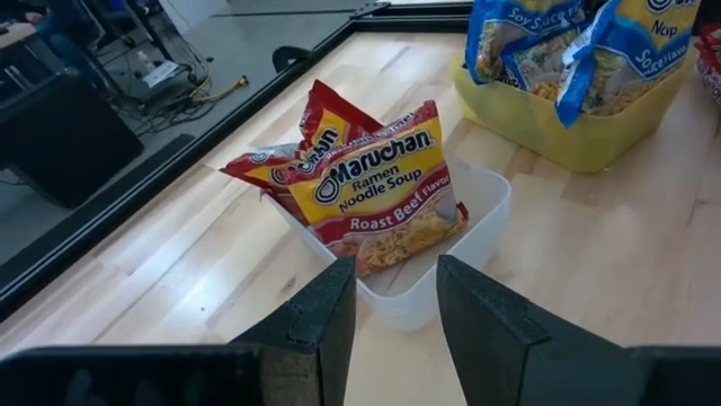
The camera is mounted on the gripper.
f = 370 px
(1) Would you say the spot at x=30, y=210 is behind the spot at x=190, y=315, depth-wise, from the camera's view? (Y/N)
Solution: Y.
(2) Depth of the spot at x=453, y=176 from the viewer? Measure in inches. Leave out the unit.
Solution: 12.4
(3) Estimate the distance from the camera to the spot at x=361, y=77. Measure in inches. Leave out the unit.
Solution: 22.2
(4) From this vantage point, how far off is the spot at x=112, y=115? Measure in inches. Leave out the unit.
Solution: 90.8
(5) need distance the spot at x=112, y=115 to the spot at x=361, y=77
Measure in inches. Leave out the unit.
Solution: 94.4
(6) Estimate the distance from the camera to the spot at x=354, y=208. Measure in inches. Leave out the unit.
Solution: 10.7
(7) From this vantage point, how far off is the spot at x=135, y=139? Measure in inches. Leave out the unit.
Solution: 97.1
